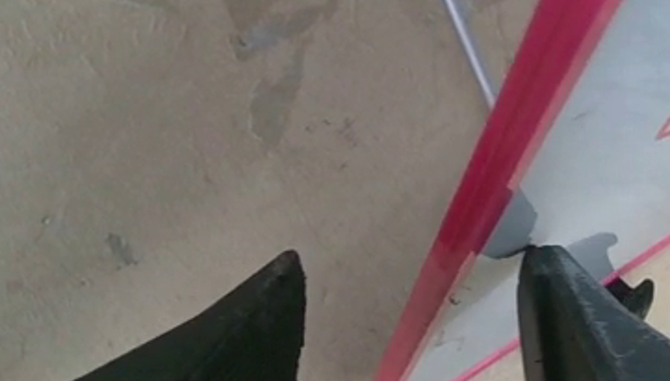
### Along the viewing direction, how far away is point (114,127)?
24.8 centimetres

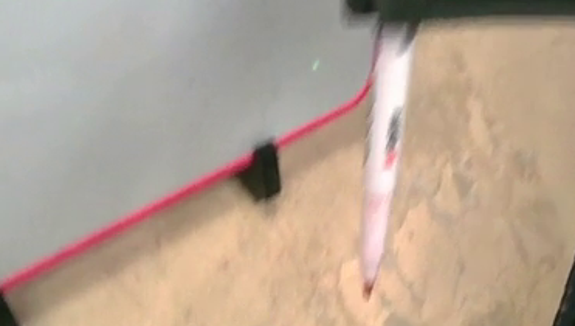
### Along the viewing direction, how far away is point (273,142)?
35.9 centimetres

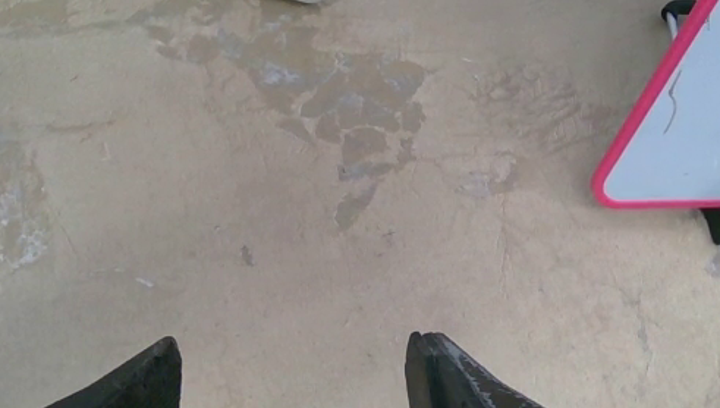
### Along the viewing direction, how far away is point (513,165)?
38.6 centimetres

